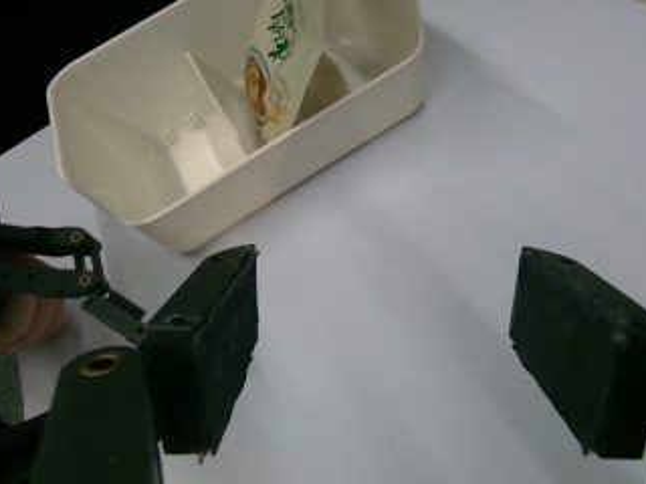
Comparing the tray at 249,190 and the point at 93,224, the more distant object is the point at 93,224.
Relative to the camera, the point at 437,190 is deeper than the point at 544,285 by 7.3 inches.
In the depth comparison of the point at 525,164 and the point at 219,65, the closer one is the point at 525,164.
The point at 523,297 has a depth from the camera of 3.7 inches.
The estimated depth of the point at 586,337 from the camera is 2.9 inches.
